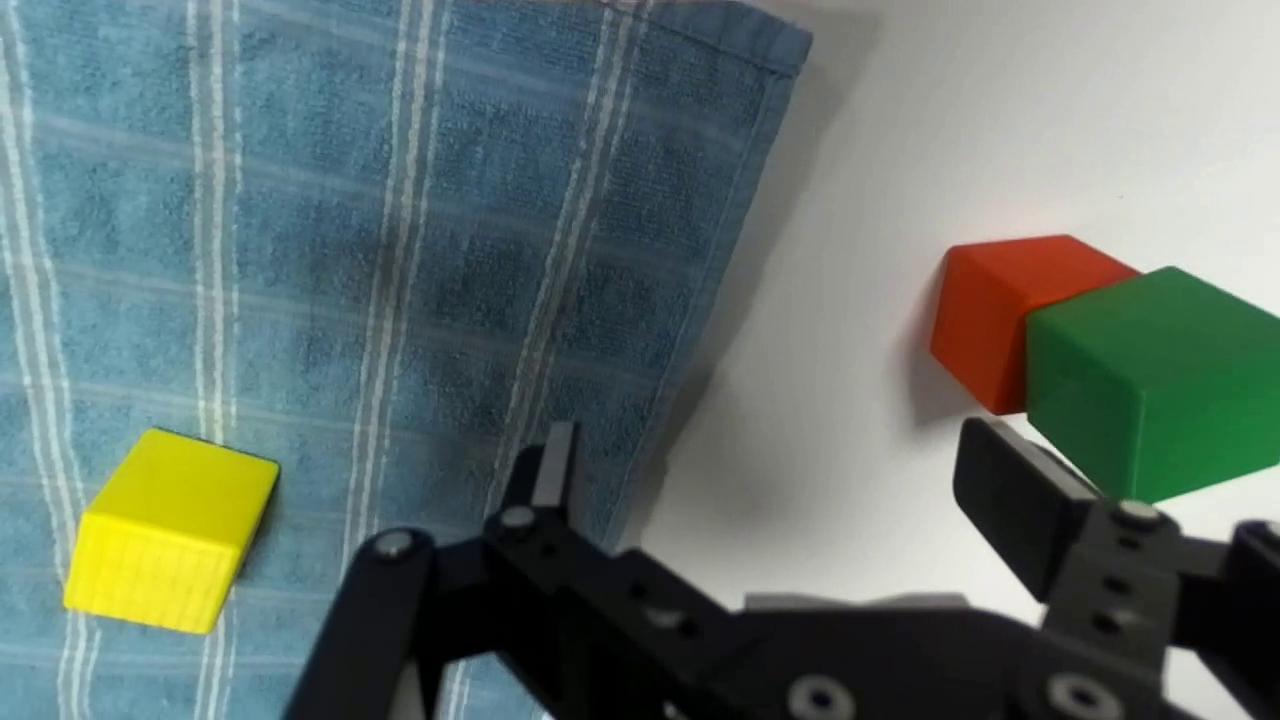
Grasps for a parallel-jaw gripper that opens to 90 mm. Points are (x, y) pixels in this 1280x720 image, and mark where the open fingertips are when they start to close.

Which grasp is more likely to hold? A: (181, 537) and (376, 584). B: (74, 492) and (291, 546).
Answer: B

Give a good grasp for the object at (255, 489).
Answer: [[82, 493], [284, 544]]

